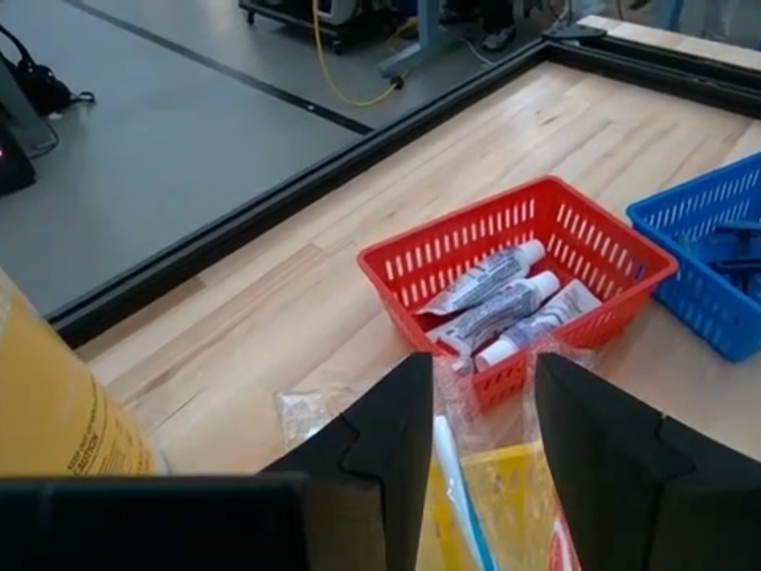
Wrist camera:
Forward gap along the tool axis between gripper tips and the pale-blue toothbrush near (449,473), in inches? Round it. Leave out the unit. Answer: 2
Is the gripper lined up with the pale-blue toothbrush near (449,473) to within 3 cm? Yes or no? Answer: no
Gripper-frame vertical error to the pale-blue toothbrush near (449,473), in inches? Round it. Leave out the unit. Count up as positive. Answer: -3
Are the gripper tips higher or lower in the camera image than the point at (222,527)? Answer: higher
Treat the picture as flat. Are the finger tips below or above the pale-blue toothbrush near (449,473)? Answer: above
